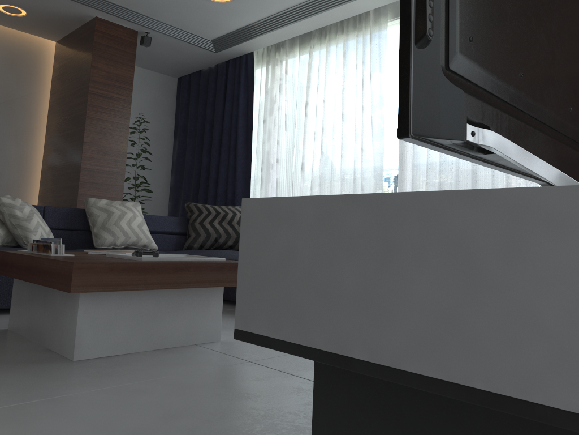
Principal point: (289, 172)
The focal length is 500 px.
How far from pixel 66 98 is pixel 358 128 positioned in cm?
306

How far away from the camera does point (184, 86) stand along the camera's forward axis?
21.8ft

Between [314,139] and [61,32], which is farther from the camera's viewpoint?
[61,32]

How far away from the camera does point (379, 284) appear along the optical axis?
556 mm

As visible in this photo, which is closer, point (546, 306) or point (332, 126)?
point (546, 306)

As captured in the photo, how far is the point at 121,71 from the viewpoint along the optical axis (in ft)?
16.8

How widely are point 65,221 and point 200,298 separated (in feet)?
6.66

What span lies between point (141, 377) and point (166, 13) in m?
3.98

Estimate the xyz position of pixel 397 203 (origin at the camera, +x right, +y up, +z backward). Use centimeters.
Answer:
(12, -3, -55)

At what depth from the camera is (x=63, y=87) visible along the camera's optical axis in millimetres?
5332

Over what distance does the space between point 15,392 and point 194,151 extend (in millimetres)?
5093

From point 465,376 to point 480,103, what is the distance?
409mm

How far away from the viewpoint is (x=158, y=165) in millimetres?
6519

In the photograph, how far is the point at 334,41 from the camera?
5.00m

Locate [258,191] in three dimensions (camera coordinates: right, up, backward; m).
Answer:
(-0.34, -0.20, -5.52)

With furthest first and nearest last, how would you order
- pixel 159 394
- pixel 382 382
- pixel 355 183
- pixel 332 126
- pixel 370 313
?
pixel 332 126, pixel 355 183, pixel 159 394, pixel 382 382, pixel 370 313

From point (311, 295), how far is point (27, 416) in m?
0.97

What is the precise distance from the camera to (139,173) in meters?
6.32

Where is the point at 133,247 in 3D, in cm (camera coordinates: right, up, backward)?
(-117, -56, -374)

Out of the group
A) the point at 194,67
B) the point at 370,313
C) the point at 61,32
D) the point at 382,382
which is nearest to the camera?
the point at 370,313

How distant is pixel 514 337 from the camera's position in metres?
0.45

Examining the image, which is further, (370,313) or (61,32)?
(61,32)

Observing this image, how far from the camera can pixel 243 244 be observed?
28.6 inches
